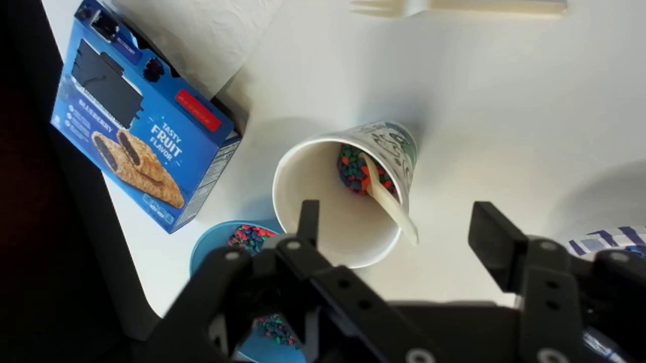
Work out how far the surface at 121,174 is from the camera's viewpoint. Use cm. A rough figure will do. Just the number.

42

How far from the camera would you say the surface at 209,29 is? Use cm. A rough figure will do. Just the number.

36

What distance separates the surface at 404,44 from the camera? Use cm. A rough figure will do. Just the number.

30

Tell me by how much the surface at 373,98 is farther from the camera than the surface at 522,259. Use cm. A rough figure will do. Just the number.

20

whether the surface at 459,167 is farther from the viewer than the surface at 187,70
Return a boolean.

false

